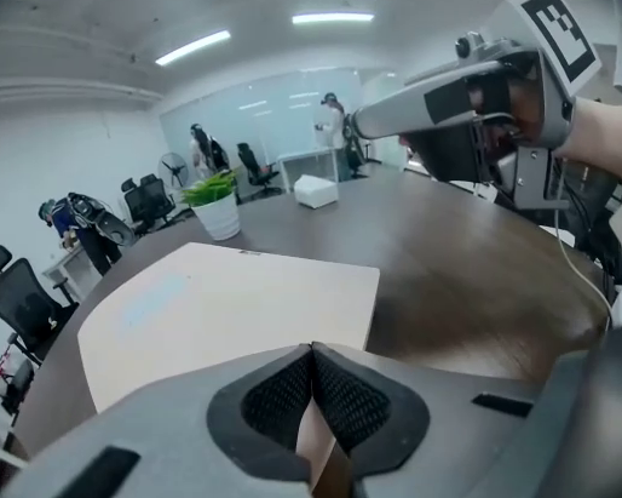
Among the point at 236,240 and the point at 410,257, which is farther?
the point at 236,240

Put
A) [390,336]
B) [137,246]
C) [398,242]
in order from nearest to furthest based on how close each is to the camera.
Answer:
[390,336] → [398,242] → [137,246]

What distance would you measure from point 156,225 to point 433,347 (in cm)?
429.6

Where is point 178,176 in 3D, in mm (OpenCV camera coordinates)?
(-2861, -1601, 3299)

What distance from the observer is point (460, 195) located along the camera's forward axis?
0.470 metres

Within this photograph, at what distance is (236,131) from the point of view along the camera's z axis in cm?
337.2

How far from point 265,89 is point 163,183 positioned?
296.1cm

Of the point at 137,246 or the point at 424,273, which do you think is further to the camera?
the point at 137,246

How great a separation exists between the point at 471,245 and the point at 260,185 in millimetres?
4134

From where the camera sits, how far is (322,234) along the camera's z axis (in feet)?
1.274

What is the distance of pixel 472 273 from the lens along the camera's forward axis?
0.223 meters

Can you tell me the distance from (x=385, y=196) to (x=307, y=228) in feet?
0.891

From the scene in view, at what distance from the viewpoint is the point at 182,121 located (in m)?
3.014

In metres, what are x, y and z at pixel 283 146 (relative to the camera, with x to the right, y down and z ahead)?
(-0.586, -2.271, 3.707)

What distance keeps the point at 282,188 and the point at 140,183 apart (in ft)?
9.563

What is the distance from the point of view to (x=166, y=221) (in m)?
3.016

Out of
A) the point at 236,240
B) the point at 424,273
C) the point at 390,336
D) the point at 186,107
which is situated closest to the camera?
the point at 390,336

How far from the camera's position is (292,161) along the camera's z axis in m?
3.730

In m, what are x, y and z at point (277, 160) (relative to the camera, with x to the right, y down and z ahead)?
(-0.581, -1.572, 3.038)

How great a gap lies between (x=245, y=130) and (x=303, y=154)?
1.557 meters

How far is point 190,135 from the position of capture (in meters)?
3.204

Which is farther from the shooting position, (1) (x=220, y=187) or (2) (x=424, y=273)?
(1) (x=220, y=187)

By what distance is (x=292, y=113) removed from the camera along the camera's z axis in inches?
131.25
